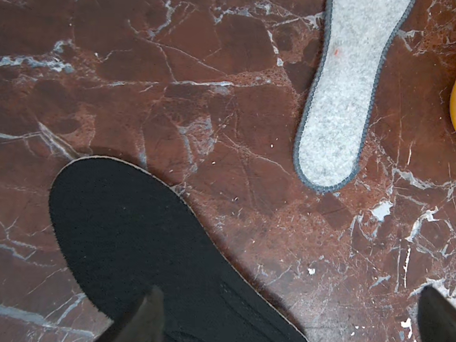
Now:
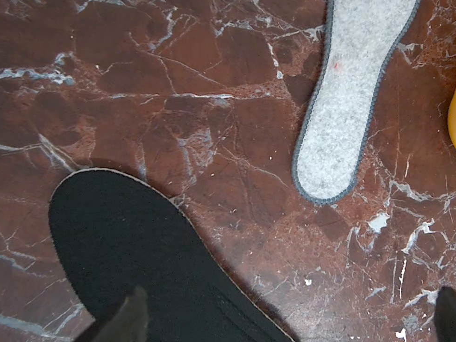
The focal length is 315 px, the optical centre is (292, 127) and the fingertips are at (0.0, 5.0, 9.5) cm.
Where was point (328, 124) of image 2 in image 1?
[329, 111]
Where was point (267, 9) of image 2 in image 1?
out of view
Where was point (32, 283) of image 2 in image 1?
[33, 273]
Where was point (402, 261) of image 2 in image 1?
[406, 249]
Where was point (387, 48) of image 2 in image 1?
[387, 34]
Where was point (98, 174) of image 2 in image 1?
[99, 162]
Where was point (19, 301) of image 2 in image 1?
[20, 291]
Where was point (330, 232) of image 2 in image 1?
[332, 220]
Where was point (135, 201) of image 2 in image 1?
[136, 189]
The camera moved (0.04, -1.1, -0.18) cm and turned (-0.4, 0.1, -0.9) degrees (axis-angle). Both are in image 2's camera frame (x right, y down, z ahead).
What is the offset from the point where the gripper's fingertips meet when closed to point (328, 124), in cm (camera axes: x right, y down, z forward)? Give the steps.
Same point in image 1: (329, 111)
Lens distortion: small, but non-square pixels can throw off triangulation
Depth by eye ≈ 25.7 cm
Right of the camera = (x − centre x) × depth ÷ focal length = (328 − 292) × 25.7 ÷ 315 = 2.9 cm
Down from the camera = (y − centre y) × depth ÷ focal length = (124 − 127) × 25.7 ÷ 315 = -0.2 cm
From the fingertips = (right, down, depth) − fingertips = (2.9, -0.2, 25.7) − (0.0, 5.0, 9.5) = (2.9, -5.2, 16.2) cm
Between the fingers? no
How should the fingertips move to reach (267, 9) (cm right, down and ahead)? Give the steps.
Same point in image 1: out of view, so can't triangulate
Depth by eye ≈ 24.8 cm
Right of the camera ≈ -2.0 cm
Down from the camera ≈ -8.7 cm
From the fingertips = (right, down, depth) − fingertips = (-2.0, -8.7, 24.8) − (0.0, 5.0, 9.5) = (-2.0, -13.7, 15.3) cm
Between the fingers? no
